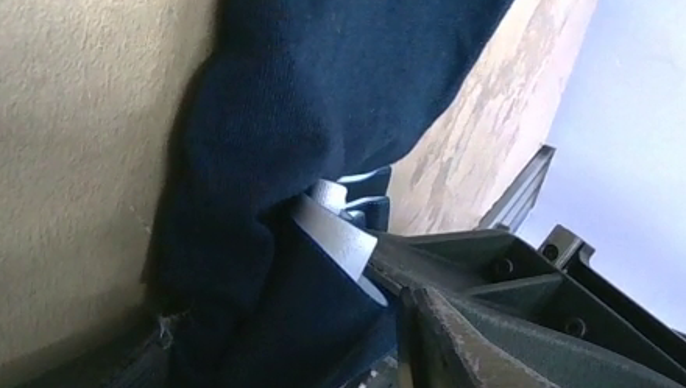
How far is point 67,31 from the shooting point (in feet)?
0.29

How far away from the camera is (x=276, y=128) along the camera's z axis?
122mm

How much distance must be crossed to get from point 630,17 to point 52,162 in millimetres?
667

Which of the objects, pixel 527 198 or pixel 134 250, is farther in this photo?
pixel 527 198

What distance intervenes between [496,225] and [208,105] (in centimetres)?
47.1

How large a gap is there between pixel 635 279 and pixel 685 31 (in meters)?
0.27

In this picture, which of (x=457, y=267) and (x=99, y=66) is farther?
(x=457, y=267)

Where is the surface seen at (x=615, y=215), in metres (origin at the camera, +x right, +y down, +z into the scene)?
(0.294, 0.024, 0.721)

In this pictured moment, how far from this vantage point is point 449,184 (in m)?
0.35

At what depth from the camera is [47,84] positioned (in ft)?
0.30

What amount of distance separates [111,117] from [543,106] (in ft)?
1.71

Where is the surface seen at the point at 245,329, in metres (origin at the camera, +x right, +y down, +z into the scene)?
(-0.019, 0.026, 0.130)

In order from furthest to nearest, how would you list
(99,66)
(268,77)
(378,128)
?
(378,128) → (268,77) → (99,66)

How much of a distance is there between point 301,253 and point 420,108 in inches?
3.00

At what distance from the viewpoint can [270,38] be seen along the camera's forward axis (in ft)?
0.39

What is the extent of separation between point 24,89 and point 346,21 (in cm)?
6.9

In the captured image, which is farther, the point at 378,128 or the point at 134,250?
the point at 378,128

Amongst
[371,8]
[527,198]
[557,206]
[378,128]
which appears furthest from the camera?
[557,206]

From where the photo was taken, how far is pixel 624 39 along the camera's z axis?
66.3cm

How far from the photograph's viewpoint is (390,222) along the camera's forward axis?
0.905 feet

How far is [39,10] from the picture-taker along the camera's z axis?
0.08 meters

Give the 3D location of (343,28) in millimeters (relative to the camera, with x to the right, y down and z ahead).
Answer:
(0, -34, 137)

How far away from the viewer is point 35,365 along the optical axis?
0.363 ft
